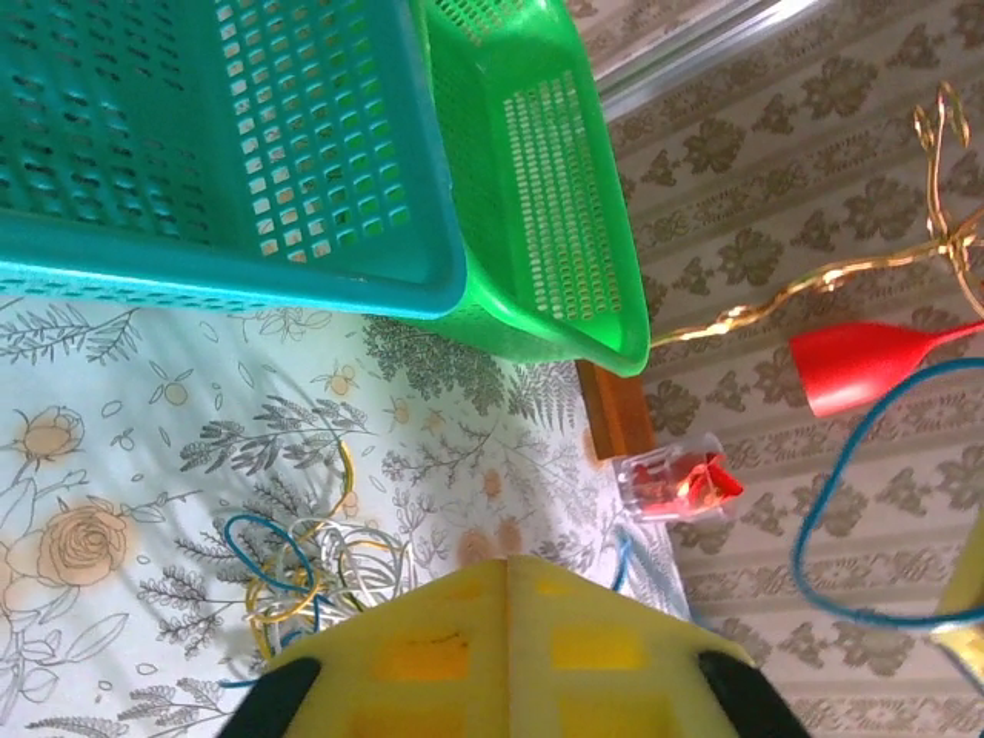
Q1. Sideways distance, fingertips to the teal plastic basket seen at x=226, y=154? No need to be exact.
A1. Close to 5 inches to the left.

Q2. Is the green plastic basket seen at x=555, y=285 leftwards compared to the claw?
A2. no

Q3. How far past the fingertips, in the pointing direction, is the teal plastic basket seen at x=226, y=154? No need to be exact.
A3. It's 9 inches.

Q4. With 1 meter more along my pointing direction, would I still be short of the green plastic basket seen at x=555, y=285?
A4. no

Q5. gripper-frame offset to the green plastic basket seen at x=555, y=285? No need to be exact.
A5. It's 2 inches to the right, 3 inches down and 16 inches forward in the gripper's frame.

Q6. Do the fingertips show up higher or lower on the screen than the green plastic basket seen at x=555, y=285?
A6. The fingertips are lower in the camera image.

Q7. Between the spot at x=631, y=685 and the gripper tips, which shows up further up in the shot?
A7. In the shot, the gripper tips appear further up.

